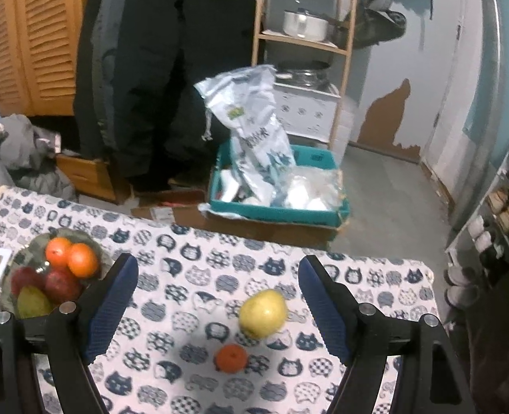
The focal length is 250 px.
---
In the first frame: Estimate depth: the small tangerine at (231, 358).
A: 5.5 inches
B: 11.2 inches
B
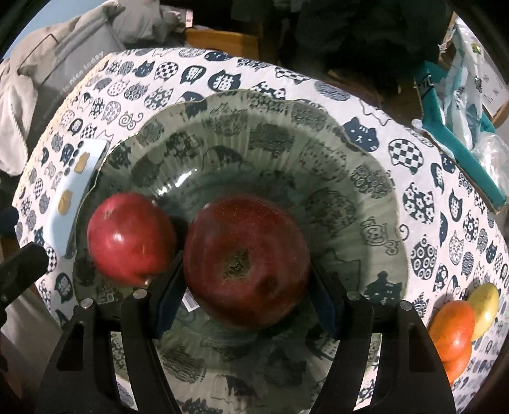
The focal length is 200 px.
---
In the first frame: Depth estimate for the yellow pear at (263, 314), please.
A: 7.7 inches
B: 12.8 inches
B
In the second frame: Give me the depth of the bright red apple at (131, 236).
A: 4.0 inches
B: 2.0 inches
A
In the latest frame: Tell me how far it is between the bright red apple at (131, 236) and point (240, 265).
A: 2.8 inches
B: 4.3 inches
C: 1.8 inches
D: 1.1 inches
A
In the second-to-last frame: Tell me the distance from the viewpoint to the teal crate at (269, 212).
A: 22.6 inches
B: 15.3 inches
A
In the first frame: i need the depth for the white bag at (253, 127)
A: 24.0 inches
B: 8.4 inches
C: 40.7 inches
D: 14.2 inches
A
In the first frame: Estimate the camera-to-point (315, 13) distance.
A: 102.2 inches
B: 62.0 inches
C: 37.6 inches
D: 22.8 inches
D
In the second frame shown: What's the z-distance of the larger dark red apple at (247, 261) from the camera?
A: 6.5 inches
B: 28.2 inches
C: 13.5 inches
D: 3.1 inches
D
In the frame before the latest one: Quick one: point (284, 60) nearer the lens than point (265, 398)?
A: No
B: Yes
A
